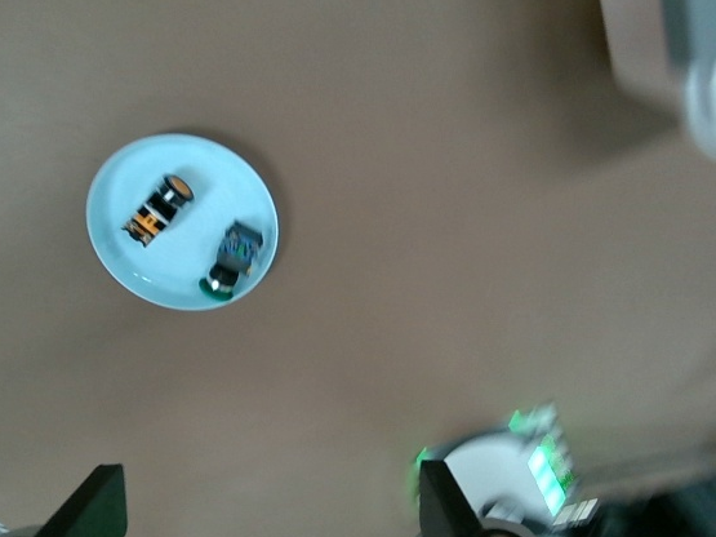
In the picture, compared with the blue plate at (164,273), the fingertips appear lower.
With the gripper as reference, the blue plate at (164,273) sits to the left.
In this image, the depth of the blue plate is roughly 534 millimeters.
